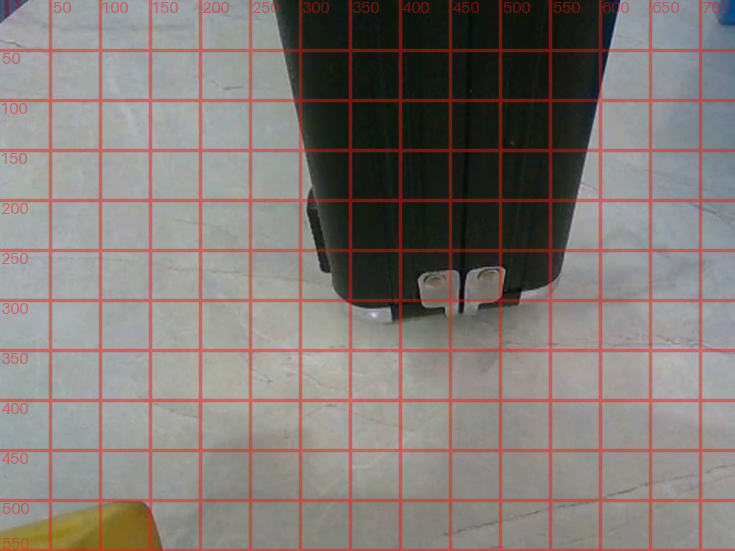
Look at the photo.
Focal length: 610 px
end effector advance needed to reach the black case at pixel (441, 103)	0.056 m.
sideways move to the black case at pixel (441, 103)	Left: 0.004 m.
